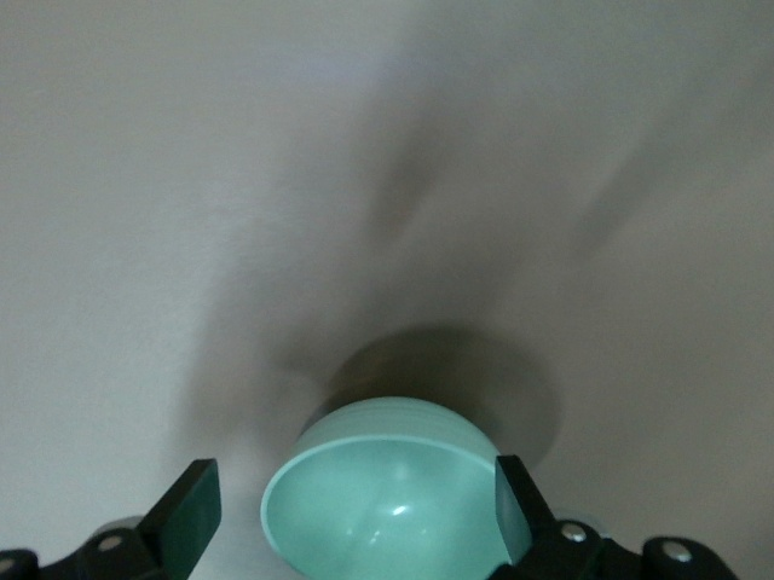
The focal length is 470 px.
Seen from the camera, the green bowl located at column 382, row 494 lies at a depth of 27.9 cm.
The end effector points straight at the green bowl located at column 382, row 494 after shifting 0.8 cm to the right and 7.5 cm down.
